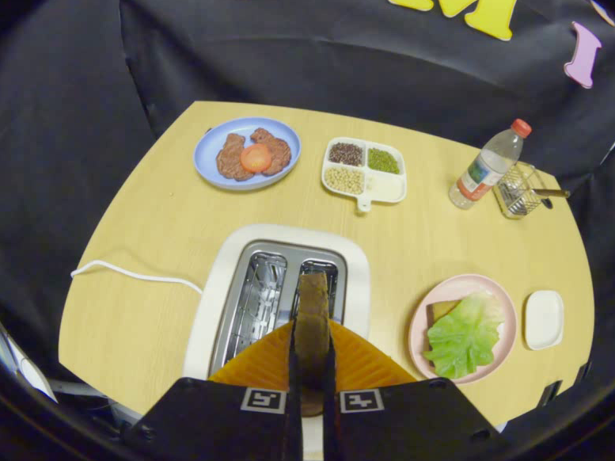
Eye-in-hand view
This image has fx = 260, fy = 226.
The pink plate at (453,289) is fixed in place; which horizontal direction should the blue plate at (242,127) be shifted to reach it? right
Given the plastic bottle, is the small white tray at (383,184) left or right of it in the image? left
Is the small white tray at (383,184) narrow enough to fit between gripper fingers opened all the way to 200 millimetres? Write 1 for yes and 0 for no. 1
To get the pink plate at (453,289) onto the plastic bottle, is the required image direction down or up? up
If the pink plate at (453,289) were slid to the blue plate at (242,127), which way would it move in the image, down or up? up
